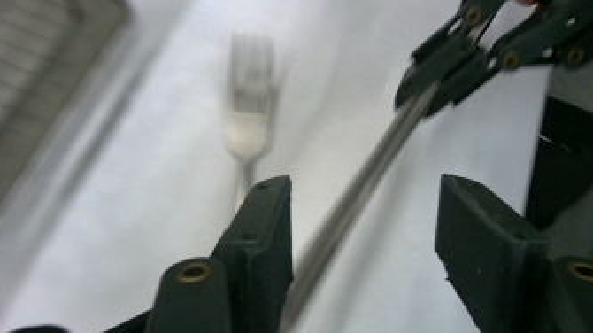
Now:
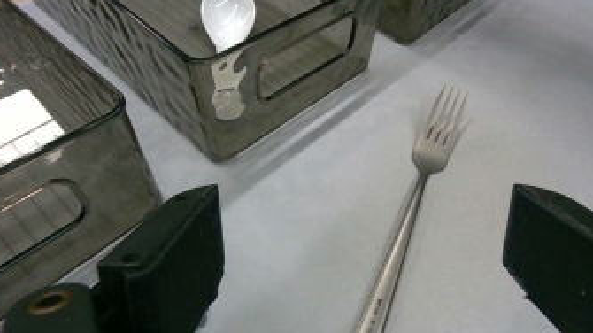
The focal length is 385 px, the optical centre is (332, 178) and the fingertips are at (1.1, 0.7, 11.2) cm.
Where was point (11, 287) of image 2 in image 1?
out of view
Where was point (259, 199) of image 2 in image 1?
[43, 284]
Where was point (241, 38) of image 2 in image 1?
out of view
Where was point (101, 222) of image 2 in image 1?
out of view
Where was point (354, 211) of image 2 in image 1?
[175, 248]
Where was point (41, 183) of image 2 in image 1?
out of view
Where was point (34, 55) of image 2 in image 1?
out of view
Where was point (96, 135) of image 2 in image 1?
out of view
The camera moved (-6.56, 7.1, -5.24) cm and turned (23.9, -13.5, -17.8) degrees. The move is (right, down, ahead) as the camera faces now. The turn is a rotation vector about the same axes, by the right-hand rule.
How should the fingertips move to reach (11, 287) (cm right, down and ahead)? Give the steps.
Same point in image 1: out of view, so can't triangulate
Depth ≈ 16.4 cm
Right of the camera ≈ -13.9 cm
Down from the camera ≈ 4.7 cm
From the fingertips = (right, down, depth) - fingertips = (-13.9, 4.7, 16.4) - (1.1, 0.7, 11.2) = (-15.0, 4.0, 5.2) cm
If I closed now, would that point be between the fingertips? no
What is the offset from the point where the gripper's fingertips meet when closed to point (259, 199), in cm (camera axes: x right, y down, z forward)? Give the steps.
Same point in image 1: (43, 284)
Lens distortion: small
With the camera's turn undone = (43, 284) rotated by (-23.9, 13.5, 17.8) degrees = (91, 364)
Parallax in x = 91 - 259 = -168 px
Pixels from centre = 91 - 332 = -241 px
Depth = (focal length × move right - pixels from centre × move ahead) / parallax = (385 × (-6.56) - (-241) × (-5.24)) / (-168) = (-2525.6 - 1262.84) / (-168) = -3788.44 / (-168) = 22.6 cm
Right of the camera = (x - centre x) × depth / focal length = (259 - 332) × 22.6 / 385 = -4.3 cm
Down from the camera = (y - centre y) × depth / focal length = (199 - 178) × 22.6 / 385 = 1.2 cm
From the fingertips = (right, down, depth) - fingertips = (-4.3, 1.2, 22.6) - (1.1, 0.7, 11.2) = (-5.4, 0.5, 11.4) cm
If I closed now, would that point be between the fingertips? no
